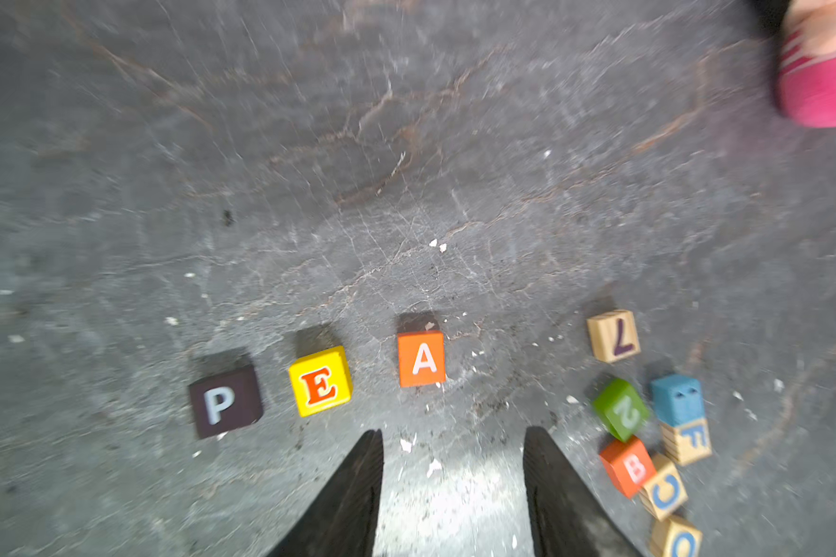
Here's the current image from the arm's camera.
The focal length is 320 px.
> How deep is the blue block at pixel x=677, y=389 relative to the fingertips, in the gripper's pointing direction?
4.5 inches
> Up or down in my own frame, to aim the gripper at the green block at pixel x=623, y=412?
down
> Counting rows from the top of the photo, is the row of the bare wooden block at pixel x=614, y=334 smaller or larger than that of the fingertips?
smaller
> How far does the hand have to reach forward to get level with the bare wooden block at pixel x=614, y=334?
5.0 inches
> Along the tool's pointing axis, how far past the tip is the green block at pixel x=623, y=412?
4.0 inches
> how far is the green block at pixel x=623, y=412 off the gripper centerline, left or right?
right 4.9 inches
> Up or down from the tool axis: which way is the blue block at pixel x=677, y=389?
down
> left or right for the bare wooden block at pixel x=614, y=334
right
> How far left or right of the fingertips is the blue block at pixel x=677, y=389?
right 6.7 inches
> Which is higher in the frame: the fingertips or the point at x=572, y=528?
the fingertips
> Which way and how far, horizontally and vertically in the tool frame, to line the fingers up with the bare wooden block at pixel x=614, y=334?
right 4.7 inches, down 2.3 inches
